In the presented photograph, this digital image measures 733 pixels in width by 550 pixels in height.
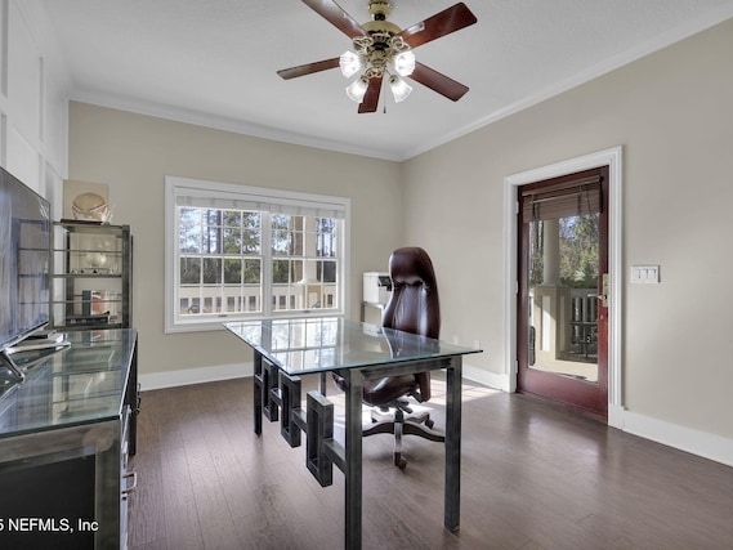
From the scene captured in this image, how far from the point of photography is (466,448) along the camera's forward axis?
8.33 ft

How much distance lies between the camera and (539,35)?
2.61 m

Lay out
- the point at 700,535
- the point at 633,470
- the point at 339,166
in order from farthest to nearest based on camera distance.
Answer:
the point at 339,166 → the point at 633,470 → the point at 700,535

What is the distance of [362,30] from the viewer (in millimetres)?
2037

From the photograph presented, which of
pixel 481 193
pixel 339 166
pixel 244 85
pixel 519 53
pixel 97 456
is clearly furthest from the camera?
pixel 339 166

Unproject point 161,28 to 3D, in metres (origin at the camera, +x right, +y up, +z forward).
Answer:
(-1.37, 1.64, 2.59)

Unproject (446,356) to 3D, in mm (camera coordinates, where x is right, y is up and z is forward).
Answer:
(350, -354, 1690)

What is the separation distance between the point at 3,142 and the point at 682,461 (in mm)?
4198

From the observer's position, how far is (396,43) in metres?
2.09

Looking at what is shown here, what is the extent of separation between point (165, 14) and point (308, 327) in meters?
2.18

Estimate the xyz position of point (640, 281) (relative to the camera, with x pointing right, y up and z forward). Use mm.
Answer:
(1983, -46, 2786)

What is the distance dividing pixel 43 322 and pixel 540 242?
3.69m

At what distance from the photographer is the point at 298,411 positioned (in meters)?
1.77

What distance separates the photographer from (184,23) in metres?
2.53

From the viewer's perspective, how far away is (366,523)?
1.77 meters

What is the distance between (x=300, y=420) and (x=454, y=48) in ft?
8.74

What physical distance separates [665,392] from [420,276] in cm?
191

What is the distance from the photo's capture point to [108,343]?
1962 millimetres

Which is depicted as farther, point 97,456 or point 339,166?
point 339,166

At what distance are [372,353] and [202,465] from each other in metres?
1.41

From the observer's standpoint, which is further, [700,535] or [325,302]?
[325,302]

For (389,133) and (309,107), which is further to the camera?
(389,133)

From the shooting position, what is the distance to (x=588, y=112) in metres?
3.12
